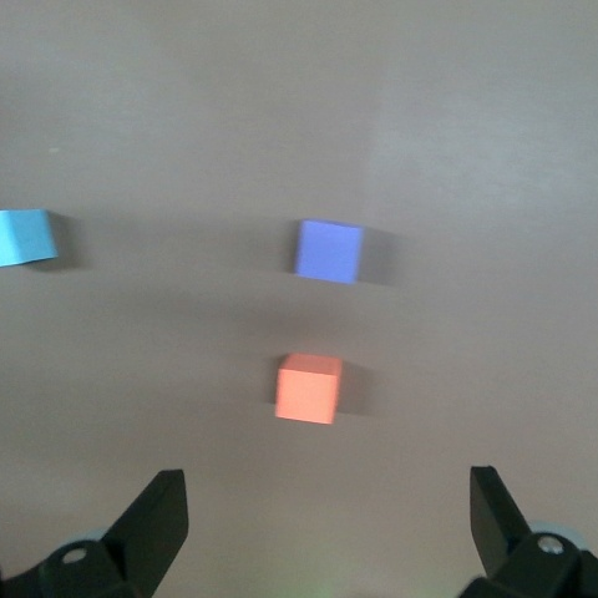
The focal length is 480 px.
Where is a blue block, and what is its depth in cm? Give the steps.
Location: (6, 237)
Edge pixels: (3, 210), (10, 264)
Span in pixels = √((10 - 3)² + (264 - 210)²) = 54 px
Actual span ≈ 5.9 cm
Depth = focal length · actual span / span in pixels = 480 · 5.9 / 54 = 52.4 cm
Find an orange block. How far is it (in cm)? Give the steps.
Location: (309, 379)
Edge pixels: (303, 421), (312, 355)
Span in pixels = √((312 - 303)² + (421 - 355)²) = 67 px
Actual span ≈ 7.8 cm
Depth = focal length · actual span / span in pixels = 480 · 7.8 / 67 = 55.9 cm
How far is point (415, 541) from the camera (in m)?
0.655
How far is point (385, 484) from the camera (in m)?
0.637
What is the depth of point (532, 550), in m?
0.103
